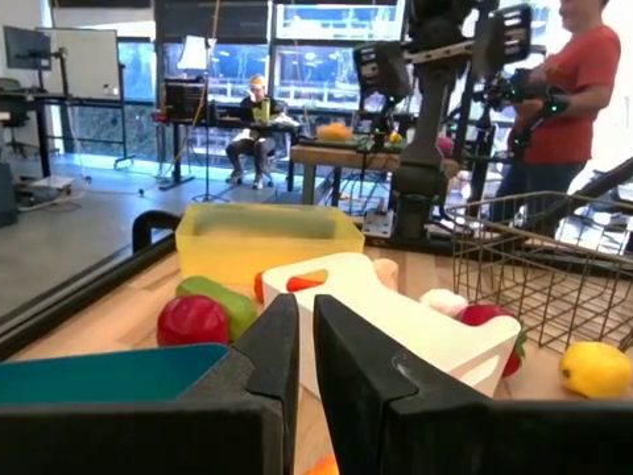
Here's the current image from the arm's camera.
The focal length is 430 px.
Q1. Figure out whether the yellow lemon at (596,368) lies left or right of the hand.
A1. right

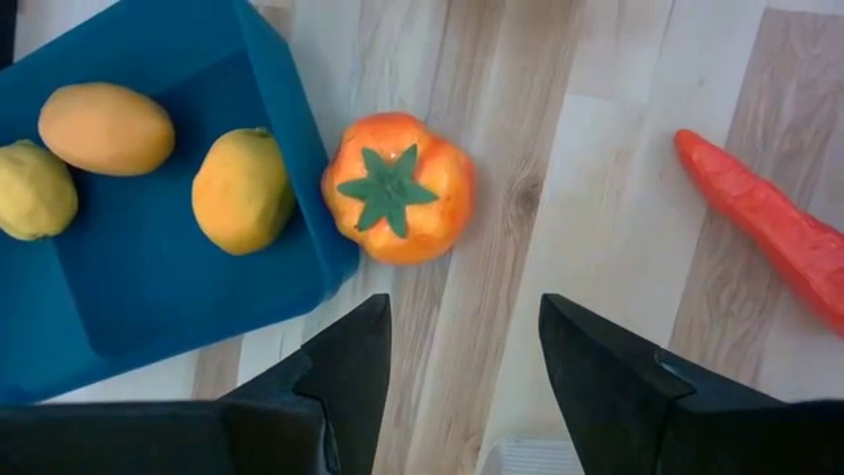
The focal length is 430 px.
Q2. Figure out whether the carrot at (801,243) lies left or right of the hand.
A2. right

